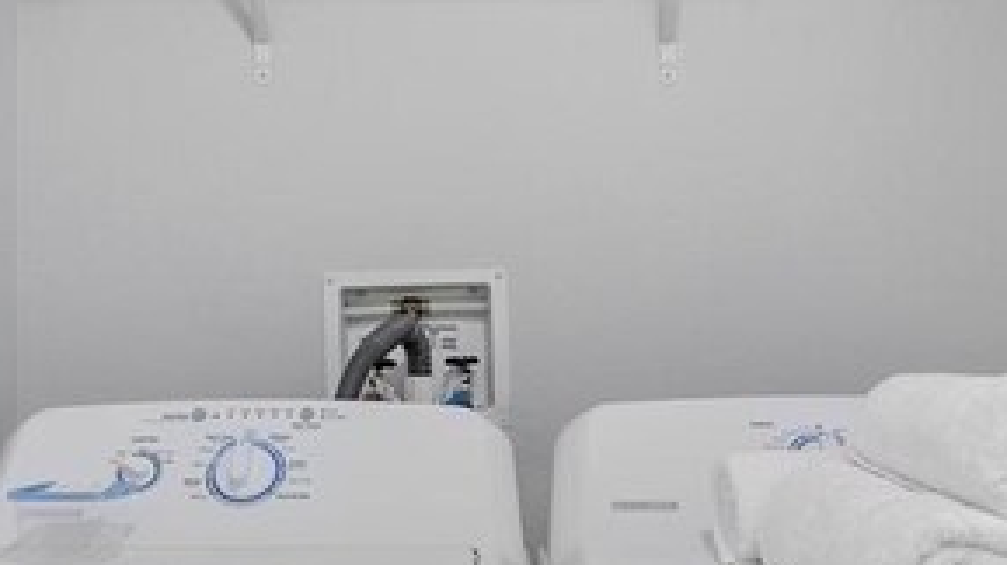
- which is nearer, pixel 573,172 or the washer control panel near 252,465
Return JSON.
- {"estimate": "washer control panel near 252,465"}
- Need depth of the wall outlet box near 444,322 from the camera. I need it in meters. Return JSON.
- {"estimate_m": 1.77}
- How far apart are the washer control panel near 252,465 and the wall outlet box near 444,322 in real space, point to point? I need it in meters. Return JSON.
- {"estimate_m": 0.47}
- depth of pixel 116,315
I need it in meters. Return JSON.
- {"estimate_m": 1.77}
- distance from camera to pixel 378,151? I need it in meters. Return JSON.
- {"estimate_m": 1.77}
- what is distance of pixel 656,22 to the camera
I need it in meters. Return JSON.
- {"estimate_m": 1.76}
